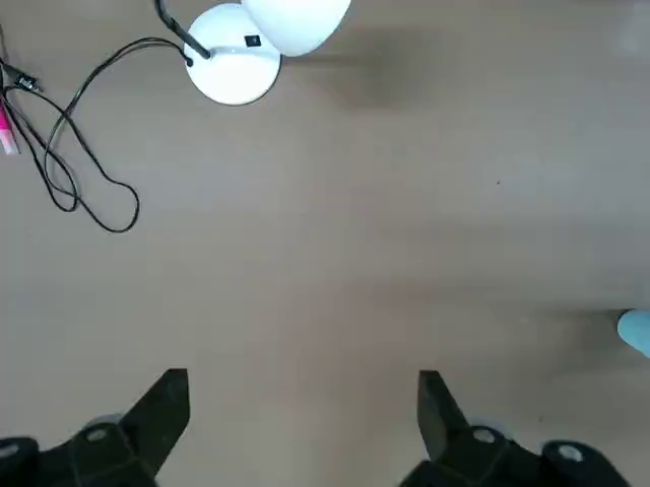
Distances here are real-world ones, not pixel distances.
(1) Can you estimate how far the point at (523, 348) is from the point at (545, 274)? Use a full sentence.
Solution: The Euclidean distance from the point at (545, 274) to the point at (523, 348) measures 12.4 cm.
(2) How far back from the lens is the point at (528, 249)? Use a full sentence.
Solution: The estimated depth of the point at (528, 249) from the camera is 60.9 cm.
(3) Along the viewing direction, how far away is the point at (604, 355)? Use a full sentence.
Solution: The distance between the lens and the point at (604, 355) is 63.1 cm.
(4) Let me know whether the point at (545, 274) is farther from the camera than 100 cm. Reply YES or NO.
Solution: NO
(5) What's the camera depth reading for the point at (523, 348)? Use a full sentence.
Solution: The point at (523, 348) has a depth from the camera of 63.0 cm.
(6) Distance from camera to the point at (215, 88): does it exceed 140 cm? Reply YES or NO.
Solution: NO
